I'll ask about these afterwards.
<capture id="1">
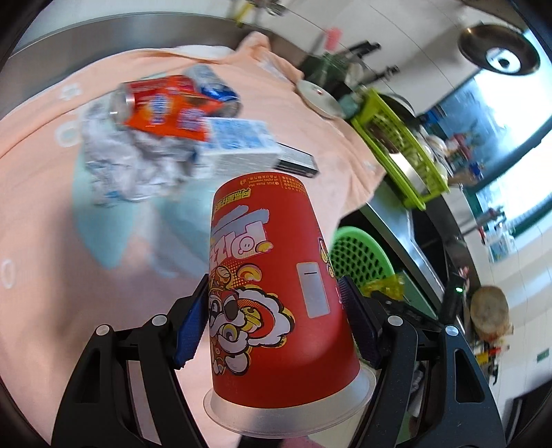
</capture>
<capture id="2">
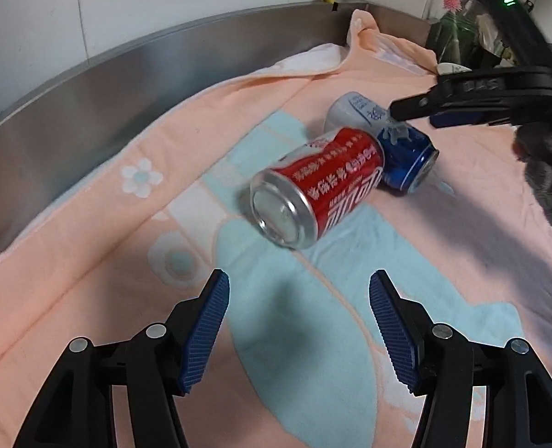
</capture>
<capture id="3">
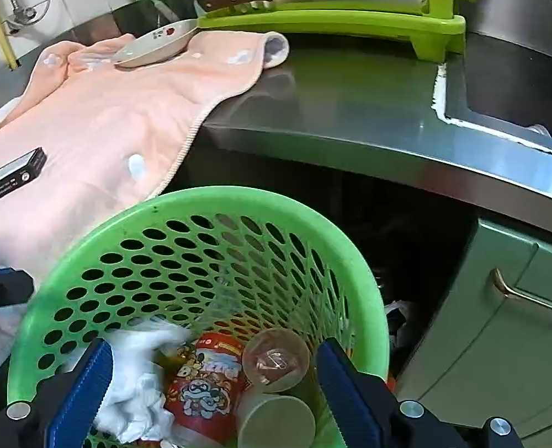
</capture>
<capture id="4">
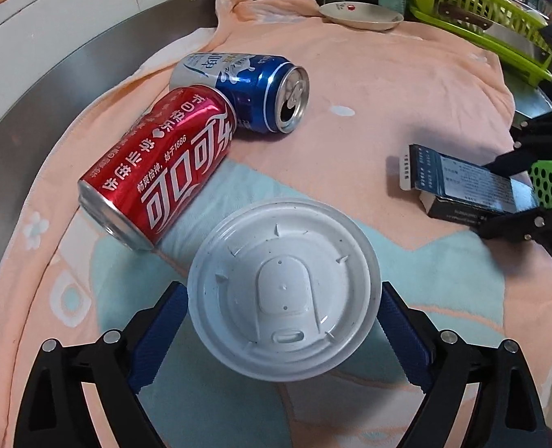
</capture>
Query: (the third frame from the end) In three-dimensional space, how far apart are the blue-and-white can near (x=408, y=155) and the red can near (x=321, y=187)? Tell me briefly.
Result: Looks like 4.0 inches.
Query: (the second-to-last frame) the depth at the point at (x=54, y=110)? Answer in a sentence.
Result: It's about 18.6 inches away.
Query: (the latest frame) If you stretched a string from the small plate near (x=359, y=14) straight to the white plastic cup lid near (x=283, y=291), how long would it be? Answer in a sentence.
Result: That's roughly 23.2 inches.
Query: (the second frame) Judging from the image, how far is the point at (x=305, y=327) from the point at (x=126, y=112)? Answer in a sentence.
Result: I get 10.0 inches.
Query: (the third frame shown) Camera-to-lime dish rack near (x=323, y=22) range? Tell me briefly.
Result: Around 14.6 inches.
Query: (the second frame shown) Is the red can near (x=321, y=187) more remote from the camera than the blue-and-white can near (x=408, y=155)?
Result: Nope
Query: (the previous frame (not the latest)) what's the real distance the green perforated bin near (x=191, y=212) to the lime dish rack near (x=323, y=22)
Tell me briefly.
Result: Best guess: 11.5 inches.
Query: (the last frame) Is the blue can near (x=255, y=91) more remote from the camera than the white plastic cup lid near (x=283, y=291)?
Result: Yep
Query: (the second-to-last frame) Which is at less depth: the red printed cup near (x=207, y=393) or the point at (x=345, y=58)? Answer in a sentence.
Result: The red printed cup near (x=207, y=393) is nearer.
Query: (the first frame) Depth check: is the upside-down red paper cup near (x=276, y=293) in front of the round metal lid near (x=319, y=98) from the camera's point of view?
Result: Yep
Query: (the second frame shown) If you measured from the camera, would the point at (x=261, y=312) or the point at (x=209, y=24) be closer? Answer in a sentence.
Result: The closer one is the point at (x=261, y=312).
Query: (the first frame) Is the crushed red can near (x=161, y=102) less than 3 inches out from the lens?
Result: Nope
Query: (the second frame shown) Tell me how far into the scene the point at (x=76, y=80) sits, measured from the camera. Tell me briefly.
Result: 7.0 inches from the camera.
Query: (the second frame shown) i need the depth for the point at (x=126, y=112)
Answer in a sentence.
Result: That's 9.4 inches.
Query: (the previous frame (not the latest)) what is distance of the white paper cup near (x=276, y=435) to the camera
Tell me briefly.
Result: Looks like 9.8 inches.
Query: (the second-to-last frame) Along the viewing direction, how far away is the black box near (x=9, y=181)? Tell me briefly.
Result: 11.3 inches.
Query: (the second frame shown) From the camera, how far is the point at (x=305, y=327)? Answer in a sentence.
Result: I'd say 7.3 inches.
